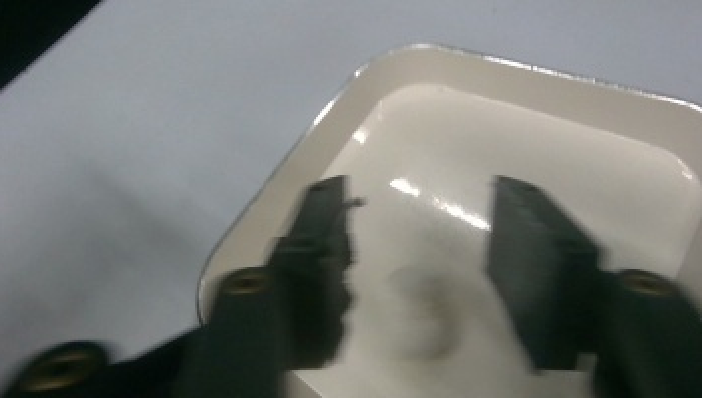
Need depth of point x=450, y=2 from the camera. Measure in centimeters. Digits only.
22.6

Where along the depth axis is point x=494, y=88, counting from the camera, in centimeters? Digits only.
17.8

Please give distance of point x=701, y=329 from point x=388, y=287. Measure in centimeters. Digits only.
10.8

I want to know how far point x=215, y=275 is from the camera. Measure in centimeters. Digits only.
17.3

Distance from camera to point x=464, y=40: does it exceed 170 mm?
Yes.

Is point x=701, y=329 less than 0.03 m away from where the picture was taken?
No.

